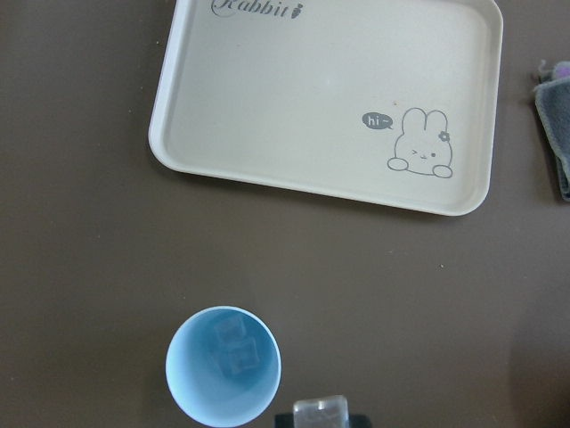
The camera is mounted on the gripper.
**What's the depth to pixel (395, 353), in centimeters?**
35.5 centimeters, roughly.

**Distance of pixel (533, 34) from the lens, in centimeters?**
Around 39.9 centimeters.

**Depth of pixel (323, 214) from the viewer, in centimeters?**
Close to 37.2 centimeters.

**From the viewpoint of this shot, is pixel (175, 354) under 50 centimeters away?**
yep

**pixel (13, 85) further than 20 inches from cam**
nope

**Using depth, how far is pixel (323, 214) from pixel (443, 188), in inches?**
I get 4.4 inches.

